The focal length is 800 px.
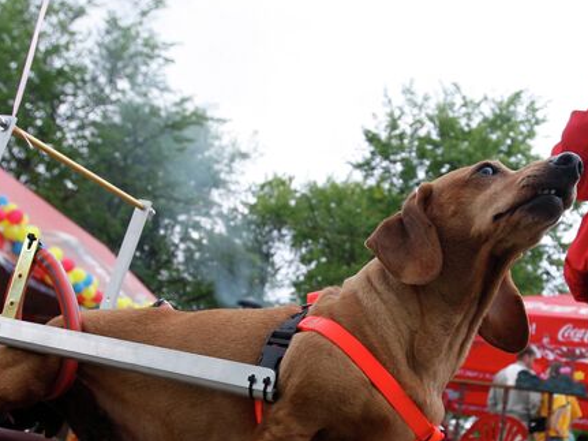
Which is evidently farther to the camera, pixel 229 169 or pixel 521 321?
pixel 229 169

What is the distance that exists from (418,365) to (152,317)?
3.17 feet

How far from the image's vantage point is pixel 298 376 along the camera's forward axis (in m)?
2.20

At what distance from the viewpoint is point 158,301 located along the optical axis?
9.92ft

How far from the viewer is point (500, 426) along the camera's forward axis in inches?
328

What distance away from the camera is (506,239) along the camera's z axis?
2.50 m

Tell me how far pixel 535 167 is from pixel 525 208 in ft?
0.45

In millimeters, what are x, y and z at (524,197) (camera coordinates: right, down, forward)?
(712, -71, 2466)

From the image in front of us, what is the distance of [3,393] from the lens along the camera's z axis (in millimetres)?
2620

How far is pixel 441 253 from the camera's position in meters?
2.44

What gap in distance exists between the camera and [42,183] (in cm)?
1939

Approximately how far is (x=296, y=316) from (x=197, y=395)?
396 millimetres

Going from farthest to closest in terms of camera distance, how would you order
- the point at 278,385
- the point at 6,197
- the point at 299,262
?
the point at 299,262 → the point at 6,197 → the point at 278,385

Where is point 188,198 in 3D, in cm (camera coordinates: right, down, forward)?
(-288, -59, 2193)

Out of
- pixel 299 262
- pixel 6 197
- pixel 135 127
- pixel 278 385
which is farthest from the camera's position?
pixel 299 262

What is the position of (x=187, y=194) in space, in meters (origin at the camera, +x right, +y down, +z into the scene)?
(-2.93, -0.70, 21.99)

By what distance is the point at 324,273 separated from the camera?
23.6m

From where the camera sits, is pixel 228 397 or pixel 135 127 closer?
pixel 228 397

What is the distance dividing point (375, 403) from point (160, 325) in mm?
869

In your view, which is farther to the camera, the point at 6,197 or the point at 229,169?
the point at 229,169

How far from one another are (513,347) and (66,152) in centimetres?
1825

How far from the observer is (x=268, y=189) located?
1351 inches

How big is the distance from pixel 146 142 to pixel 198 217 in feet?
9.25
